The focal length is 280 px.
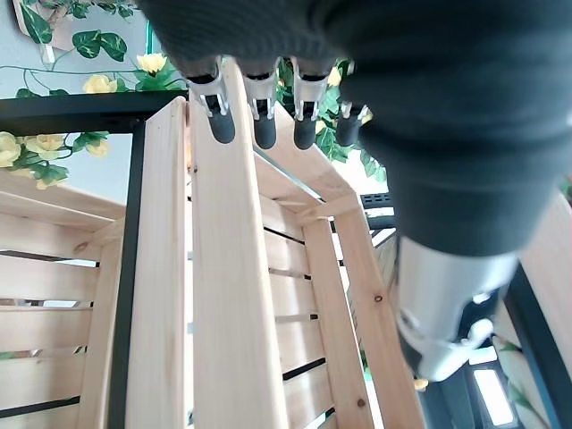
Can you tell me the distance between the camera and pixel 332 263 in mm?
532

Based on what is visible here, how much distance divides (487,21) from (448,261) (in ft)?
0.144

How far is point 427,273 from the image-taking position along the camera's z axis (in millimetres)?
67

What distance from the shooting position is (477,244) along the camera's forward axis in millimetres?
58

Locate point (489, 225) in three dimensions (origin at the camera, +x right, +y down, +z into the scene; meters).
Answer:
(0.039, -0.001, 0.056)

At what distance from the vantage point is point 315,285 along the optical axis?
0.538m

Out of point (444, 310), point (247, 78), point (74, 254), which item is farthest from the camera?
point (74, 254)

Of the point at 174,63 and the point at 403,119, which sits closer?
the point at 403,119

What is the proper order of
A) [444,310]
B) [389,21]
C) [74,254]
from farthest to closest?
[74,254], [444,310], [389,21]

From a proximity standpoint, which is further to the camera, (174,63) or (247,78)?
(247,78)

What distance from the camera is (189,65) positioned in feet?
0.270

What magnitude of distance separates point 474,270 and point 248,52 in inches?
2.93

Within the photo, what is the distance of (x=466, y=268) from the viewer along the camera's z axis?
6.2cm

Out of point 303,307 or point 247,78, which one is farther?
point 303,307

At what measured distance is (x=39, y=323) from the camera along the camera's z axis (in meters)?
0.438

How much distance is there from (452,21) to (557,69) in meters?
0.018

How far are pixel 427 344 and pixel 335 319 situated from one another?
1.496 feet

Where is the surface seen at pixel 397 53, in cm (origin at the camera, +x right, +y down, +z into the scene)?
(1.8, -3.0, 4.8)

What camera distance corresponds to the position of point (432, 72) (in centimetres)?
4.6

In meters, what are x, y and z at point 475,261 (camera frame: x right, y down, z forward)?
(0.039, 0.007, 0.060)

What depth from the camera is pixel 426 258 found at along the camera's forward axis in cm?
6.6

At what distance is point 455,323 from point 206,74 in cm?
10.9
